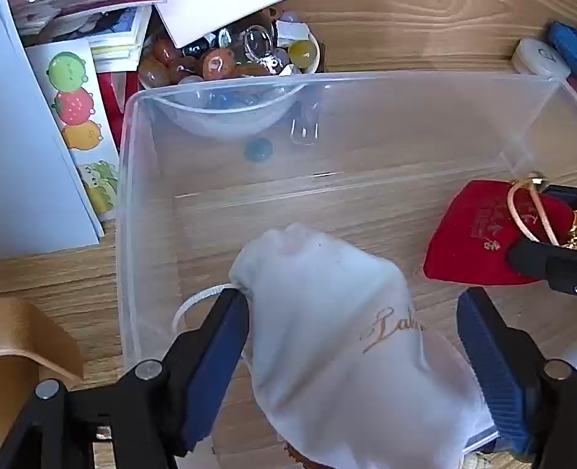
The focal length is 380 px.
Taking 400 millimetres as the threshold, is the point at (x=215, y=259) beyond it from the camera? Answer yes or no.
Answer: No
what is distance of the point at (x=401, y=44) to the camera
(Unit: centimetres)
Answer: About 28.9 centimetres
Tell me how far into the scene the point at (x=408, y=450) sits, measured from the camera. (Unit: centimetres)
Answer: About 7.8 centimetres
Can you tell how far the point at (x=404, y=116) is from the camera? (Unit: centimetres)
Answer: About 19.4 centimetres
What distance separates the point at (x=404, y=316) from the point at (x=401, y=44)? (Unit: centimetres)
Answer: About 27.1 centimetres
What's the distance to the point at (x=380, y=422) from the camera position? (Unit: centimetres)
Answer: About 8.3 centimetres
